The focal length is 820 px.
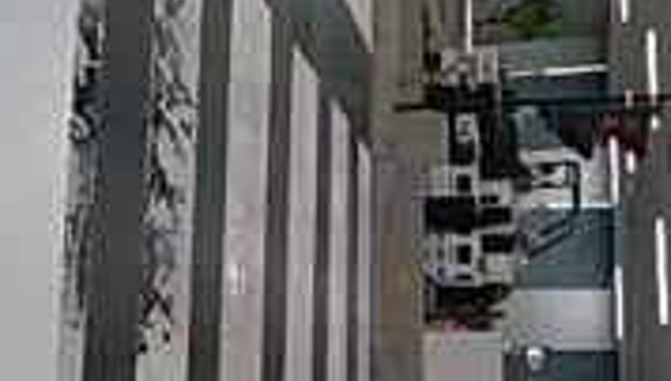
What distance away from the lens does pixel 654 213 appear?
35.465 ft

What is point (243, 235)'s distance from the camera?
339.2cm

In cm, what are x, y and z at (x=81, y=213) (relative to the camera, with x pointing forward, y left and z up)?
(208.0, 67.0, -5.8)

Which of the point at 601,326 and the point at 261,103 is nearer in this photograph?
the point at 261,103

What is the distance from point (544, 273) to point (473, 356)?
6366 millimetres

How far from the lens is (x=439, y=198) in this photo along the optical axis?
9258mm

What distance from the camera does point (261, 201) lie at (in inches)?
145.24

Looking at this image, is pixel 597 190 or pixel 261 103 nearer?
pixel 261 103

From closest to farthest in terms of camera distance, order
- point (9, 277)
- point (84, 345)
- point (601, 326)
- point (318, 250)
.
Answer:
point (9, 277) → point (84, 345) → point (318, 250) → point (601, 326)

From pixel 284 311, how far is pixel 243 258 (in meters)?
0.716

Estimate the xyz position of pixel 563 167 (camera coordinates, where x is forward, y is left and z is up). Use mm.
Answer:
(12740, -3177, 307)

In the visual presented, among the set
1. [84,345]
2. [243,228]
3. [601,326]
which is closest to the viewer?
[84,345]

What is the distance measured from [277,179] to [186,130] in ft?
3.741

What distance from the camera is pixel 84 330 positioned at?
206.9 cm

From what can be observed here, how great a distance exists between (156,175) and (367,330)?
3.864 meters

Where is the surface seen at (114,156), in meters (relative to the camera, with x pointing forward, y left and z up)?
(2.291, 0.634, 0.099)

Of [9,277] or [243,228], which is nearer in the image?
[9,277]

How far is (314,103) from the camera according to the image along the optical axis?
474.5 centimetres

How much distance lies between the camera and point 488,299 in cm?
1029.6

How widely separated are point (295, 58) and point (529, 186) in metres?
7.495

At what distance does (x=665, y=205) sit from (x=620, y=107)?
413.1 centimetres

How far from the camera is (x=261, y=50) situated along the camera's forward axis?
12.337 feet

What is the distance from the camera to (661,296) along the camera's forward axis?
1055.2 centimetres
